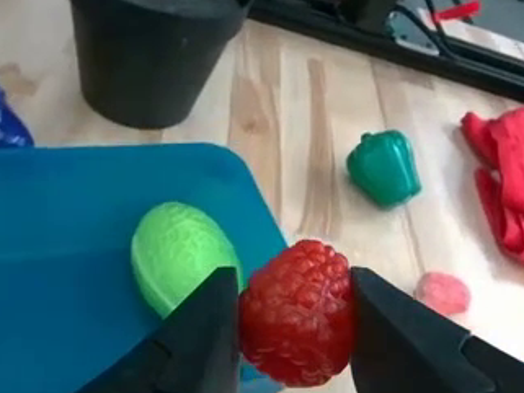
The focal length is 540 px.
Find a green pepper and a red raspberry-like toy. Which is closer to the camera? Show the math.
Green pepper: pixel (382, 168), depth ~ 36.7 cm
Red raspberry-like toy: pixel (296, 313), depth ~ 9.5 cm
Depths: 9.5 < 36.7
Closer: red raspberry-like toy
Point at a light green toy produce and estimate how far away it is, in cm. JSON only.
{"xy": [178, 255], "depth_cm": 24.3}
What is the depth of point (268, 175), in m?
0.37
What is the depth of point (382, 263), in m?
0.35
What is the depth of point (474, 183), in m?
0.45
